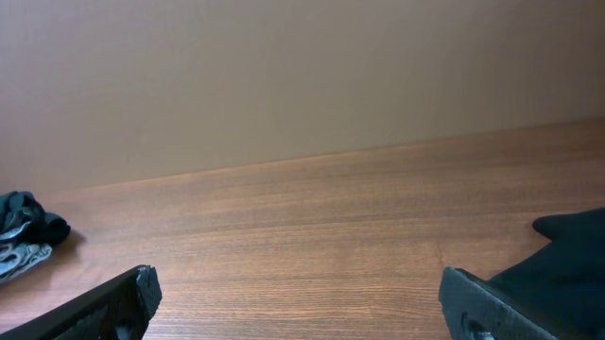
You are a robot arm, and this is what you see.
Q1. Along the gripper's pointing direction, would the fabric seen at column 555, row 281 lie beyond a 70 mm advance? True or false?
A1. True.

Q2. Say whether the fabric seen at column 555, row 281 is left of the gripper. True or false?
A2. False.

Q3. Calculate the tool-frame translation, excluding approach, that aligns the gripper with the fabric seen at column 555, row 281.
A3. 211 mm right, 119 mm down.

